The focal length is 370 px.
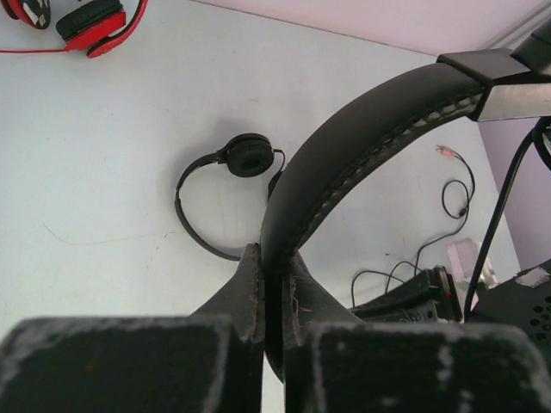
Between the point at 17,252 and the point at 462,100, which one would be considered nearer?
the point at 462,100

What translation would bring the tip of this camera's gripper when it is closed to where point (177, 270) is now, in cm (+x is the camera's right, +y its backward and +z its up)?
(-12.8, -33.7, -6.6)

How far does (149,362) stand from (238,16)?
71.0cm

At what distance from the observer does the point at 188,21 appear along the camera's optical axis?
60.2 cm

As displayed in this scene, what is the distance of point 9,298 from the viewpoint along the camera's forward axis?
0.403m

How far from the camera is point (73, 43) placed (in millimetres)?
467

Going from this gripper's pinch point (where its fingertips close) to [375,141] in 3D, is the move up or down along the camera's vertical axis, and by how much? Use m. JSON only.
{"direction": "up", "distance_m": 0.034}

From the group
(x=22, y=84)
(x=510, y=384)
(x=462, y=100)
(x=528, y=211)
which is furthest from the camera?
(x=528, y=211)

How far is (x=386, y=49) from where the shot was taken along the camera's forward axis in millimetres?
803

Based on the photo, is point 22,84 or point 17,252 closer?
point 17,252

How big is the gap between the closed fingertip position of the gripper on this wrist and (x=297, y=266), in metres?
0.037

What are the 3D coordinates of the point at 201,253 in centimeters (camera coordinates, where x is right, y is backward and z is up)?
(-10.1, -50.6, -6.4)

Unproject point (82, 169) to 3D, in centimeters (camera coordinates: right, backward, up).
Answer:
(-24.5, -47.1, 4.6)

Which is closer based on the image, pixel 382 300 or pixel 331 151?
pixel 331 151

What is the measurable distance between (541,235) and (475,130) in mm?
274

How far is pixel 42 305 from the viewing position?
1.358 feet

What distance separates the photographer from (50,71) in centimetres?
48.7

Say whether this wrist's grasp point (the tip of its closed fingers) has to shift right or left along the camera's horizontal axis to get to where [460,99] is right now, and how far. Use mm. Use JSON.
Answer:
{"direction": "right", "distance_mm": 45}

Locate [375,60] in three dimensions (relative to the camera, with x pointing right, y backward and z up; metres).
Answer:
(0.212, -0.777, 0.309)

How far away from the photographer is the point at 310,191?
0.100 m

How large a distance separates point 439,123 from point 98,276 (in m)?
0.447

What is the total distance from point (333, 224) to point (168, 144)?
11.30 inches

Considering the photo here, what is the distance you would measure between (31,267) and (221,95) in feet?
1.159

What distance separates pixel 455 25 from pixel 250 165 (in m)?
0.591

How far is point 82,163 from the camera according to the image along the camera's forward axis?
0.473 metres

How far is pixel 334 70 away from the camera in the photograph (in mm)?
716

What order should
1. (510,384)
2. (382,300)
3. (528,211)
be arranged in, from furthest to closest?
(528,211) → (382,300) → (510,384)
